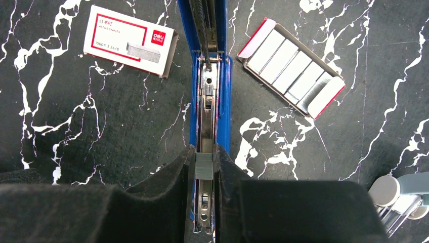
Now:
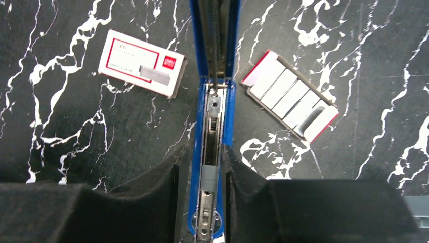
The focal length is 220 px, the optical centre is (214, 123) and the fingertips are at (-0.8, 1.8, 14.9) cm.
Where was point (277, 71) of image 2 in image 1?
[276, 41]
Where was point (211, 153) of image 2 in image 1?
[208, 133]
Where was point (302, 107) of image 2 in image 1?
[305, 80]
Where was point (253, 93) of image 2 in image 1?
[251, 67]
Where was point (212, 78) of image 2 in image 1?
[204, 51]
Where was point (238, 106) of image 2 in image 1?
[235, 83]
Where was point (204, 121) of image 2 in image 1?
[198, 99]
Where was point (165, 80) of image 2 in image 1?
[155, 57]
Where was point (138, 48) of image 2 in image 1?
[124, 23]
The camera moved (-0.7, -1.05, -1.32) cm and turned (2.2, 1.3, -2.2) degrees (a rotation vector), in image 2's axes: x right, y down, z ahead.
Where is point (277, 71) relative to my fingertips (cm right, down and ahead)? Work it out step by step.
Match in image 1: (276, 41)
Lens distortion: small
Corrected for the turn = (276, 41) rotated by (-2.2, -1.3, 2.2) degrees = (273, 53)
Disparity in y = 53 - 71 = -18 px
Pixels from centre = 53 - 123 = -70 px
Depth = (focal length × move down - pixels from centre × move ahead) / disparity = (220 × (-1.05) - (-70) × (-1.32)) / (-18) = (-231 - 92.4) / (-18) = -323.4 / (-18) = 18.0 cm
Right of the camera = (x - centre x) × depth / focal length = (277 - 214) × 18.0 / 220 = 5.2 cm
Down from the camera = (y - centre y) × depth / focal length = (71 - 123) × 18.0 / 220 = -4.3 cm
Offset = (right, down, depth) - fingertips = (5.2, -4.3, 18.0) - (-0.8, 1.8, 14.9) = (6.0, -6.1, 3.1) cm
Would the fingertips close on that exact spot? no
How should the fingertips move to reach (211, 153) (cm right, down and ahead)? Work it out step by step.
Match in image 1: (208, 133)
Lens distortion: small
Corrected for the turn = (208, 133) rotated by (-2.2, -1.3, 2.2) degrees = (202, 141)
Disparity in y = 141 - 153 = -12 px
Pixels from centre = 141 - 123 = 18 px
Depth = (focal length × move down - pixels from centre × move ahead) / disparity = (220 × (-1.05) - 18 × (-1.32)) / (-12) = (-231 - (-23.76)) / (-12) = -207.24 / (-12) = 17.3 cm
Right of the camera = (x - centre x) × depth / focal length = (211 - 214) × 17.3 / 220 = -0.2 cm
Down from the camera = (y - centre y) × depth / focal length = (153 - 123) × 17.3 / 220 = 2.4 cm
Offset = (right, down, depth) - fingertips = (-0.2, 2.4, 17.3) - (-0.8, 1.8, 14.9) = (0.6, 0.6, 2.4) cm
Would the fingertips close on that exact spot? no
